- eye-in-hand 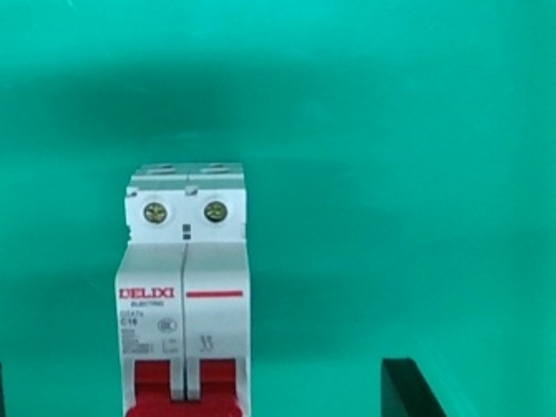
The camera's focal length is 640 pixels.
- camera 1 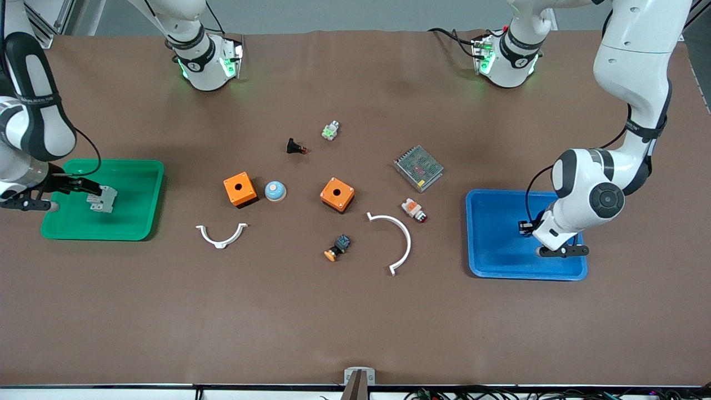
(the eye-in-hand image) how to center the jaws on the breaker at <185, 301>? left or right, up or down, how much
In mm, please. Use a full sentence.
The gripper is lined up with the breaker at <185, 301> once it moves 2 millimetres left and 15 millimetres up.
